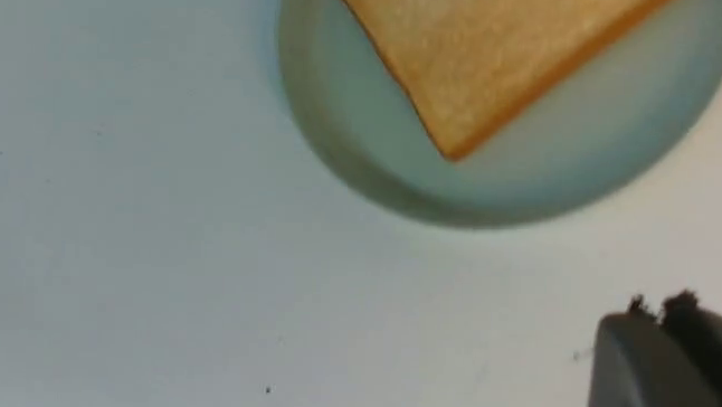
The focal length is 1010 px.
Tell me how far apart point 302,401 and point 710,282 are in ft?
0.532

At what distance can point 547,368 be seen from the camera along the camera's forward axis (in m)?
0.387

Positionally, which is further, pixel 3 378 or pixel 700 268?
pixel 3 378

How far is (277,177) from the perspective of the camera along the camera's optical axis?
1.478ft

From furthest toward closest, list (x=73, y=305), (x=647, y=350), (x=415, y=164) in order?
(x=73, y=305)
(x=415, y=164)
(x=647, y=350)

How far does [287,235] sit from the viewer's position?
1.448 ft

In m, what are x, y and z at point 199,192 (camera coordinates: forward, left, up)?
(0.464, 0.074, 0.005)

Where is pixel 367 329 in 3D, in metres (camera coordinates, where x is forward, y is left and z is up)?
(0.417, -0.002, -0.051)

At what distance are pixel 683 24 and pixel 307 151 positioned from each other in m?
0.160

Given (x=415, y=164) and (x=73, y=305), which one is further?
(x=73, y=305)

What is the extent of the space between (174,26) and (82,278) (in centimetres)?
13.3

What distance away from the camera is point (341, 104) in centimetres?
43.8

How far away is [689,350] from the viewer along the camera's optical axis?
0.103 meters

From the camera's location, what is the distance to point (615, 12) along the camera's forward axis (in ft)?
1.215

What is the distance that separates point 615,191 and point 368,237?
0.334ft

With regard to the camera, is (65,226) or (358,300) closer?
(358,300)

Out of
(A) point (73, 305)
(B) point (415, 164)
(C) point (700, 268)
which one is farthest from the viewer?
(A) point (73, 305)

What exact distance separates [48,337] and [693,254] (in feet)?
0.945

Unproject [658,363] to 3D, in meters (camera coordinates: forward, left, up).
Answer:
(0.101, -0.028, -0.015)

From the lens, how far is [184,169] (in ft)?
1.545

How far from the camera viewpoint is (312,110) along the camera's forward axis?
43.8 centimetres

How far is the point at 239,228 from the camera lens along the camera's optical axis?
1.481ft

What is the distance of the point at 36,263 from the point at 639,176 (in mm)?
286
